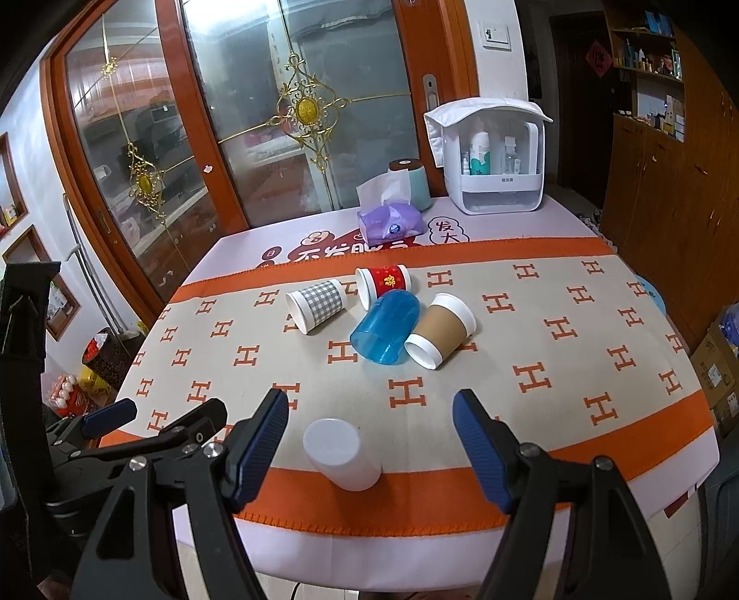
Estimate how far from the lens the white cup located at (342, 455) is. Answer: 22.1 cm
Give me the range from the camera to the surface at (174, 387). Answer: 41.9 cm
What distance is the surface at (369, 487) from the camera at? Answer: 27.2 cm
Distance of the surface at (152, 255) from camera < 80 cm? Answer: nope
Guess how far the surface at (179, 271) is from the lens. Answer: 136.2 cm
